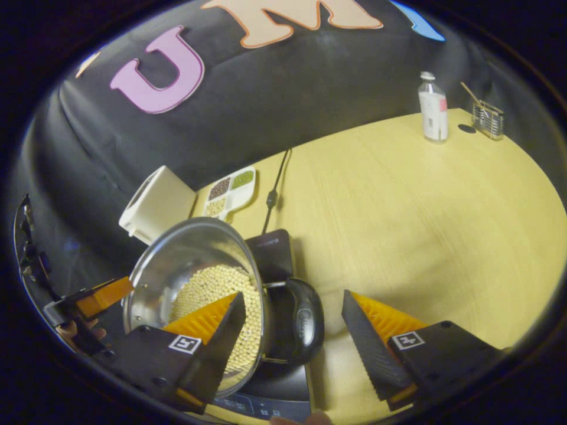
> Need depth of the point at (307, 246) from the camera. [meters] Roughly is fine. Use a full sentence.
The point at (307, 246) has a depth from the camera of 0.29 m.
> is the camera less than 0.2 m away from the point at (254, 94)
No
